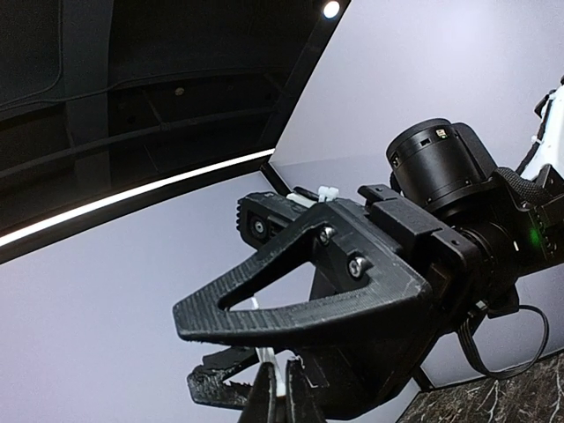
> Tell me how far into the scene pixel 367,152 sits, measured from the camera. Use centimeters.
75.2
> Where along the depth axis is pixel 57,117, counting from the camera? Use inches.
83.5
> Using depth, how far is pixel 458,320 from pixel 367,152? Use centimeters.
67.9
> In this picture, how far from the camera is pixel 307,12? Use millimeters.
2502
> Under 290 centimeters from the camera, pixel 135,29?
Yes
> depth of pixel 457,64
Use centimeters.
49.1
